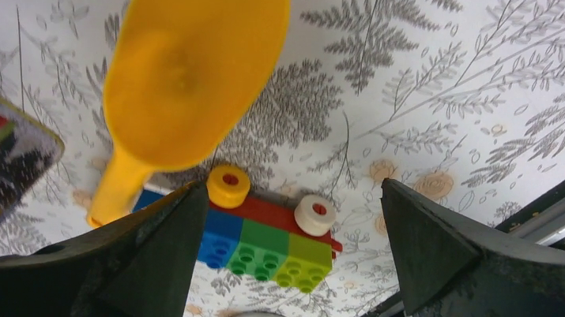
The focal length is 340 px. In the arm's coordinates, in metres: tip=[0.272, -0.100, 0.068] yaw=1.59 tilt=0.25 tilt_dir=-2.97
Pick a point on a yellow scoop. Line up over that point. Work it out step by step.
Yellow scoop: at (158, 106)
Where the gripper would land: (298, 110)
Gap right in the picture ≈ -0.066 m
Gap up in the picture ≈ 0.023 m
Picture right, in the arm's axes = (cos(yaw), sin(yaw)) = (cos(1.59), sin(1.59)) = (-0.019, 1.000)
Picture up, in the arm's axes = (-sin(yaw), cos(yaw)) = (-1.000, -0.019)
Move = gap right · picture right + gap up · picture up = -0.066 · (-0.019, 1.000) + 0.023 · (-1.000, -0.019) = (-0.022, -0.066) m
Goal = tip + move = (0.272, -0.100) + (-0.022, -0.066) = (0.250, -0.166) m
Length of the move = √((-0.022)² + (-0.066)²) = 0.070 m
Lined up to begin with (within 0.02 m)? 0.070 ≥ 0.02, so no
